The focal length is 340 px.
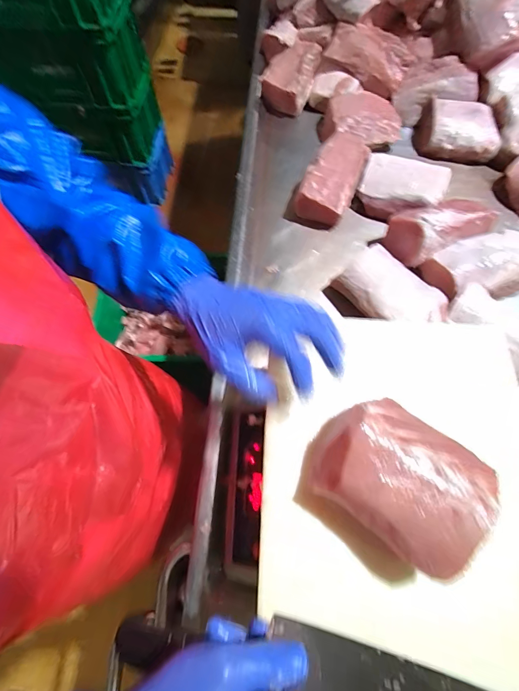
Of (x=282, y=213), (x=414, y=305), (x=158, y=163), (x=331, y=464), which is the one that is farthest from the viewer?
(x=158, y=163)

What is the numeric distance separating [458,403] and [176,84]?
236.4 cm

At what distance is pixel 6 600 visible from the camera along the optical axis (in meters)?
0.183

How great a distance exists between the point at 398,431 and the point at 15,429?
301 millimetres

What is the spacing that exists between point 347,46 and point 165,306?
776 millimetres

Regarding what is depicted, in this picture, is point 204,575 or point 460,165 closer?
point 204,575

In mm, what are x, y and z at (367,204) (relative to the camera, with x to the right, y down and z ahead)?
(209, -274, 657)

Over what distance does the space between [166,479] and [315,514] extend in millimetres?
256

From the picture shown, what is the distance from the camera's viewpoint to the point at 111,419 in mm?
269

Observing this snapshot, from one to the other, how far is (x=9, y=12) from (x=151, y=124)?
530mm

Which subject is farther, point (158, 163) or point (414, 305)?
point (158, 163)

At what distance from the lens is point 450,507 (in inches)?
11.35

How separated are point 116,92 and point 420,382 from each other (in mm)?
1419

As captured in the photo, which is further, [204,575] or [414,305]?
[414,305]

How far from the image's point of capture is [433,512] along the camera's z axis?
0.286 meters

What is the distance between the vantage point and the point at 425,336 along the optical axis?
454 millimetres

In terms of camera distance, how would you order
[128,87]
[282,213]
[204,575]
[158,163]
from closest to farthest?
1. [204,575]
2. [282,213]
3. [128,87]
4. [158,163]

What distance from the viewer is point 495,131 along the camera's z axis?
0.689 m

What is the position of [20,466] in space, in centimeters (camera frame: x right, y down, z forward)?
(-12.9, 6.5, 18.3)

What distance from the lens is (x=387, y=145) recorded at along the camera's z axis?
0.720 meters

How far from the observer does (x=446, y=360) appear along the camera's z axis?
45.5 cm

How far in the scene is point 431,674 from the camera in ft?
0.724

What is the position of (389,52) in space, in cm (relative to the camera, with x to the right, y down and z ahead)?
(27.6, -62.6, 72.2)
